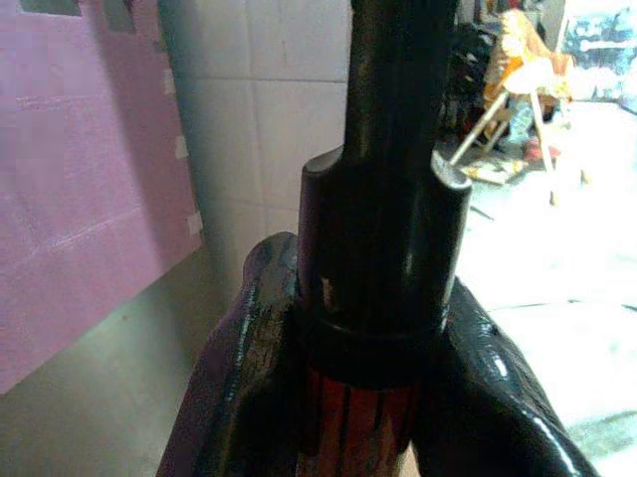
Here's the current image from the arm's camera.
What's the depth of point x=44, y=97 in this frame? Round it.
~45cm.
Looking at this photo, what's the depth of point x=296, y=71? Round it.
~67cm.
In terms of distance from the camera, by what margin does point x=183, y=157 exceed point x=295, y=447? Round it.
~62cm.
From where this photo was taken, how far away is point x=92, y=312? Round it.
~55cm.
Work out how far point x=132, y=78 is from the camera's viewpoint. Round it.
~57cm.
Please compute the straight-line distance between point x=183, y=157 and point x=91, y=239. Round it.
~22cm.
How far is point x=296, y=71 to point x=92, y=312? Round it.
~48cm.
